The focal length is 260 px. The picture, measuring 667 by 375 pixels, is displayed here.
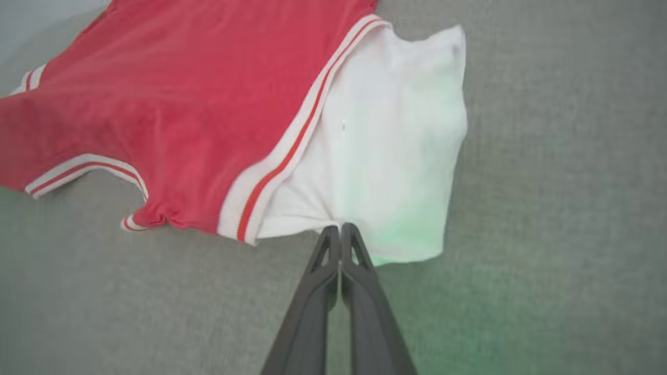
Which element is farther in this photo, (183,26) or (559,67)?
(183,26)

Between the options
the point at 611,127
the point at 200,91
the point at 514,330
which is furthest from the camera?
the point at 200,91

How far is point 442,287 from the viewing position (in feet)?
0.41

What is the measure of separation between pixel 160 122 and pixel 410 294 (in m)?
0.20

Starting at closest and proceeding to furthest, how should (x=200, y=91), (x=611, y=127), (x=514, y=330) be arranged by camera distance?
(x=514, y=330)
(x=611, y=127)
(x=200, y=91)

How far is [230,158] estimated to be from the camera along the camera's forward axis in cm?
16.4

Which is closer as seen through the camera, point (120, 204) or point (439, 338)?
point (439, 338)

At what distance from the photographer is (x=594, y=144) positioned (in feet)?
0.45

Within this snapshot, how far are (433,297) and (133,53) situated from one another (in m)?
0.30

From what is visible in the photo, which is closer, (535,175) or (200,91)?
(535,175)

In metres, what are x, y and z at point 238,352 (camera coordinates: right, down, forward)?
(-0.049, 0.088, 0.134)

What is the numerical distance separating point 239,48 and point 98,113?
0.391ft

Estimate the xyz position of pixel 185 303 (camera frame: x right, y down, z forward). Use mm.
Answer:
(-86, 70, 150)

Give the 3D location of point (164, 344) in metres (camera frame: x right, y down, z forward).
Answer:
(-0.096, 0.092, 0.145)

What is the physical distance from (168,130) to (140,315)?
0.12m

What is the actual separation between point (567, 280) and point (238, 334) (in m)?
0.16

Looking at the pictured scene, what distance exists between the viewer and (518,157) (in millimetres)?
142

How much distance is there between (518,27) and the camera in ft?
0.61

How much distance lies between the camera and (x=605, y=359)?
100mm

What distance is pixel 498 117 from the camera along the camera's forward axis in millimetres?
155

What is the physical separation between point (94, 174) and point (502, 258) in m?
0.29

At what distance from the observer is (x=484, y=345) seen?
11.2 cm

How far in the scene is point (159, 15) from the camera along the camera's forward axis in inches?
9.52
